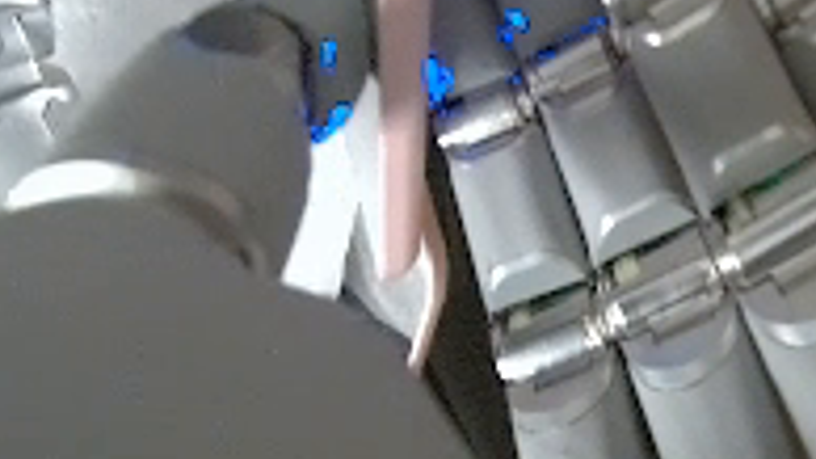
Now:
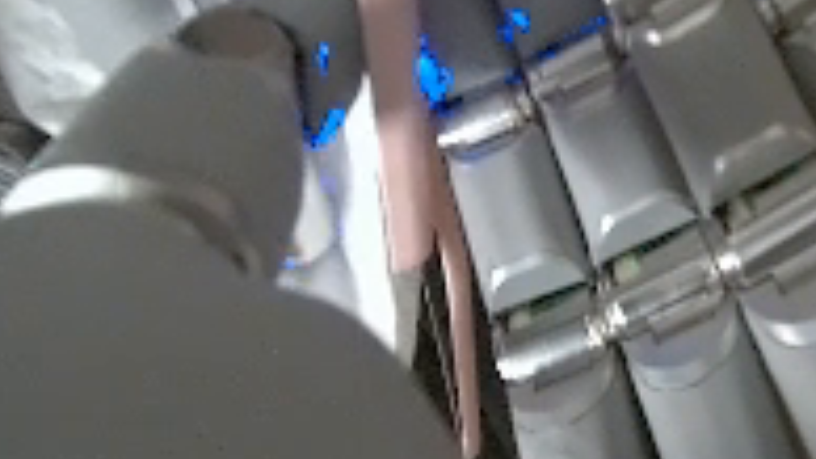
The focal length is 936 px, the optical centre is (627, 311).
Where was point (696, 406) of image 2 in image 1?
moved
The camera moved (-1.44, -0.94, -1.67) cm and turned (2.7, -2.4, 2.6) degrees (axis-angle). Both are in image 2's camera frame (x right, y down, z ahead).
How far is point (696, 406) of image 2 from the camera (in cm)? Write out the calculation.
In image 1: it moved, so can't triangulate
Estimated depth ≈ 9.8 cm
